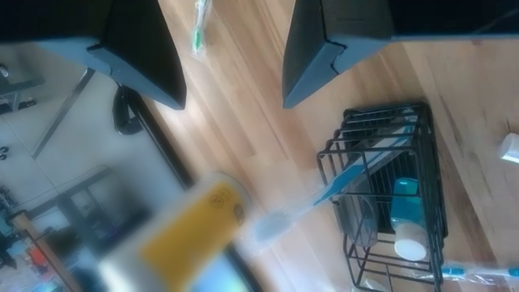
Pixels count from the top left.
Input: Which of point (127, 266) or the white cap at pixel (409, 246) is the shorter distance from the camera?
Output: the white cap at pixel (409, 246)
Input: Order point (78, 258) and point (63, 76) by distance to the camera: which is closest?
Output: point (63, 76)
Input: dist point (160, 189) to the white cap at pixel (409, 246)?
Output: 2.415 m
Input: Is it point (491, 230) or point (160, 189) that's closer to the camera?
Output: point (491, 230)
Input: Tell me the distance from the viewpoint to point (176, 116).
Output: 0.448 m
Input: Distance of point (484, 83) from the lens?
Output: 0.213 m
